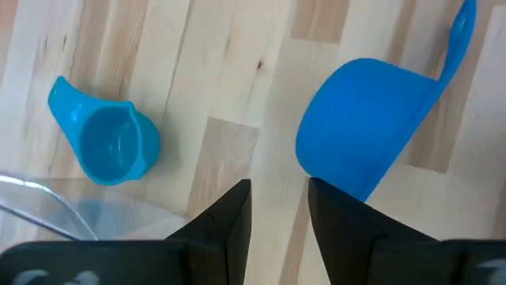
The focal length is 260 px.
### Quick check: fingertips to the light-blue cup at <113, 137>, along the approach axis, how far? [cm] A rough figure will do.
12 centimetres

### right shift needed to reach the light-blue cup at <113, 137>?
No

